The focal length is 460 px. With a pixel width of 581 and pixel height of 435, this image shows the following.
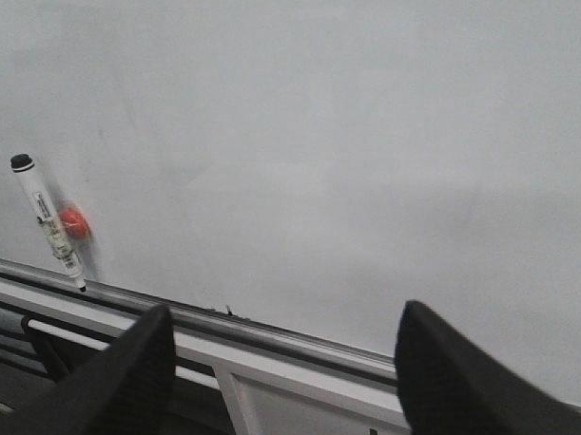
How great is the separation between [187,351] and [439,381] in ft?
1.255

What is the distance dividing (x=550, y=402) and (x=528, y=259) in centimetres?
18.2

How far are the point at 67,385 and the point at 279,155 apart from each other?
0.203 metres

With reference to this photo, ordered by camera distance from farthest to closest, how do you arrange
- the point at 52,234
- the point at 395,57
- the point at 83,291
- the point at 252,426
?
the point at 252,426 > the point at 83,291 > the point at 52,234 > the point at 395,57

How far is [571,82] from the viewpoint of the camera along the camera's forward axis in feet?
0.614

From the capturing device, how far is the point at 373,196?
0.839ft

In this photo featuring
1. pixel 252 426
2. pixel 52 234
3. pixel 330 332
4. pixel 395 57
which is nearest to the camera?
pixel 395 57

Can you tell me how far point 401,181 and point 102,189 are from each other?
0.233 metres

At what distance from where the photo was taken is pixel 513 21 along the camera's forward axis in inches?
7.22

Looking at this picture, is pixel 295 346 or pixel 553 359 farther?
pixel 295 346

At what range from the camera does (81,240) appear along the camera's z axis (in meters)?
0.416

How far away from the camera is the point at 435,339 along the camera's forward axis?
9.4cm

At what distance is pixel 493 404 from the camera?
73 millimetres

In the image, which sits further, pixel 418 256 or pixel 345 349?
pixel 345 349

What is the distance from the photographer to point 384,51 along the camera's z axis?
0.210 m

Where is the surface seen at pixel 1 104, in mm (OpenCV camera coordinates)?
(-219, -85, 354)

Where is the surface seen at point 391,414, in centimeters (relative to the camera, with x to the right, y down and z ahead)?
(7.6, 14.9, 35.8)

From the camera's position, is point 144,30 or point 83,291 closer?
point 144,30

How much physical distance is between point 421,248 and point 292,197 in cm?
8.1

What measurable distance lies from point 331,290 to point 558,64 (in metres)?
0.186

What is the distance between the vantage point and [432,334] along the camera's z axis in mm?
95

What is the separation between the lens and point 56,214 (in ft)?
1.256

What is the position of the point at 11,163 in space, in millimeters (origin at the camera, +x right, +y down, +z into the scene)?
(-205, -40, 346)
